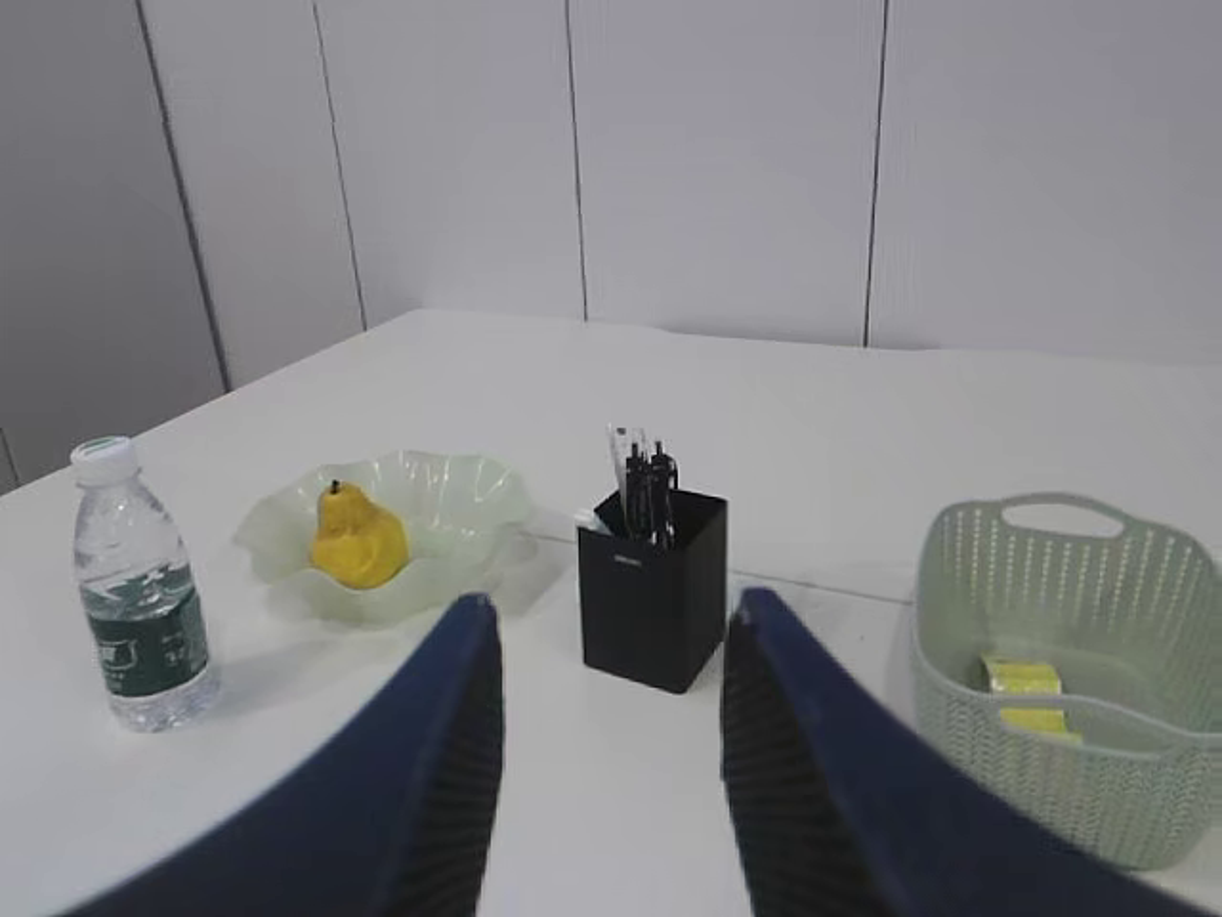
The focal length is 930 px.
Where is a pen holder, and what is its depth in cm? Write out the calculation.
Position in the image: (652, 600)
Edges: (581, 592), (724, 592)
Size in the image = 724 - 581 = 143 px
Real size ~ 9.3 cm
Distance = focal length * real size / size in the image = 930 * 9.3 / 143 = 60.5 cm
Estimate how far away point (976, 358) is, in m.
1.14
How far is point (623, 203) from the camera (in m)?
1.29
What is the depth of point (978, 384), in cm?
105.0
